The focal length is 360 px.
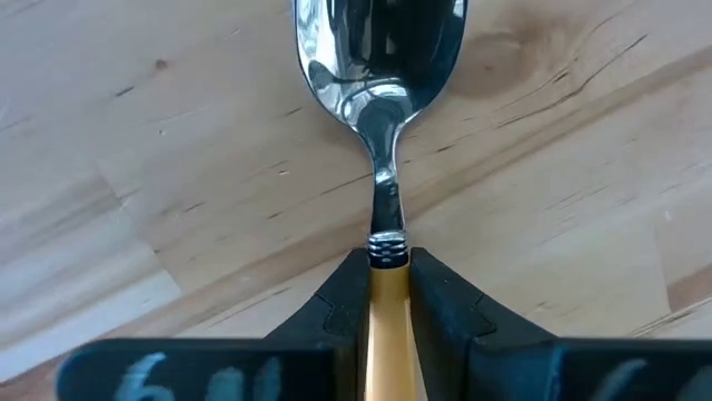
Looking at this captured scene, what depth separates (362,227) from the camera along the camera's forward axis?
0.110m

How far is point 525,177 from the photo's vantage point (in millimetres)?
112

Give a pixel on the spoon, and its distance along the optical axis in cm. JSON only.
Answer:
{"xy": [382, 134], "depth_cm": 9.8}

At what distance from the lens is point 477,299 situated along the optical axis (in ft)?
0.240

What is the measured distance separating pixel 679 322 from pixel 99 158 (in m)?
0.203

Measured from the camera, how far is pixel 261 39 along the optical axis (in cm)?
9.3

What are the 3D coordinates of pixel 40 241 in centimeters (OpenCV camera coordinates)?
(-8.9, 1.0, 10.0)

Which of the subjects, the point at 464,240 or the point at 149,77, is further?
the point at 464,240

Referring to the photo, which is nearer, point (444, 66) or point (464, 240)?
point (444, 66)

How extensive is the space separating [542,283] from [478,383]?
78 mm

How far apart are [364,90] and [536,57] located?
5.2cm

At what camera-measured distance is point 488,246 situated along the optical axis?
4.60 inches

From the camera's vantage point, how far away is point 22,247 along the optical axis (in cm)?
10.0

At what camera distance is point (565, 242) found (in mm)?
120

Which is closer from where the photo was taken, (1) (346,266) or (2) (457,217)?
(1) (346,266)

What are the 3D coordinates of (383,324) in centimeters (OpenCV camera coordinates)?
(0.7, 3.5, 10.3)

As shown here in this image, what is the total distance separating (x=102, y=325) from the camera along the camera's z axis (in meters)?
0.109

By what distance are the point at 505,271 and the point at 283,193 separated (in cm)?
7.7
